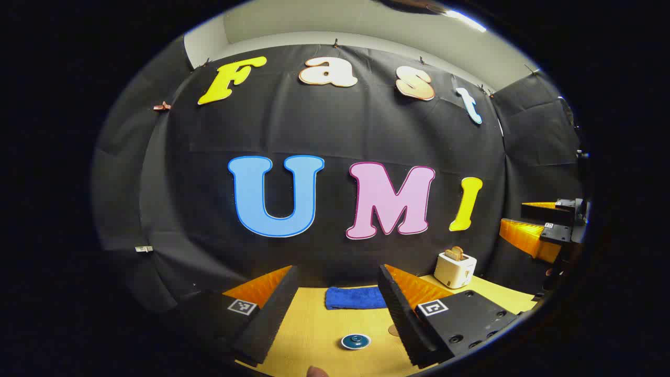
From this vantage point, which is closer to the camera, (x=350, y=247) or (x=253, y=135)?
(x=253, y=135)

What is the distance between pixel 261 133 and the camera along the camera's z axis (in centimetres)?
51.6

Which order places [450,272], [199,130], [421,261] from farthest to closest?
[421,261], [450,272], [199,130]

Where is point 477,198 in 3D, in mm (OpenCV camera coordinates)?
(696, 43, 592)

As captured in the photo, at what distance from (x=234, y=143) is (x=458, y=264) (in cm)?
104.7

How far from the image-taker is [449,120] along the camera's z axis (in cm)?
56.8

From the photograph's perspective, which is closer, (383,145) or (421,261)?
(383,145)

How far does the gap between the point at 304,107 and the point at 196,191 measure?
22.13 inches

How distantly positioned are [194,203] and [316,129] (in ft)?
1.918

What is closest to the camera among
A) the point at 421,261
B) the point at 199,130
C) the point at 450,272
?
the point at 199,130

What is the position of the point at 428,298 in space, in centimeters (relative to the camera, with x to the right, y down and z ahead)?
(5.8, 7.7, 7.0)

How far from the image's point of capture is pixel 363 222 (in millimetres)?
575

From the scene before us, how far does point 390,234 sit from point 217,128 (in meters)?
0.830

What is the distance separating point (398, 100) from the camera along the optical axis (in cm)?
57.3

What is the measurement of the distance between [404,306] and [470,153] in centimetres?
83.3

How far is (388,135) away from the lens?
1.869 feet

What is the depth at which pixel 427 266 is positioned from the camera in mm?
666

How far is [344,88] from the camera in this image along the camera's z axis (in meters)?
0.552

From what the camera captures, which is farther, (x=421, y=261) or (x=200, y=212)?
(x=421, y=261)

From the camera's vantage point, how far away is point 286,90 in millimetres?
526

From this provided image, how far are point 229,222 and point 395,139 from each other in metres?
0.717

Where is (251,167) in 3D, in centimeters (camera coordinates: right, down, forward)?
(-28.0, -8.8, 50.3)

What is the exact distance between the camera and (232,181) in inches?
19.63
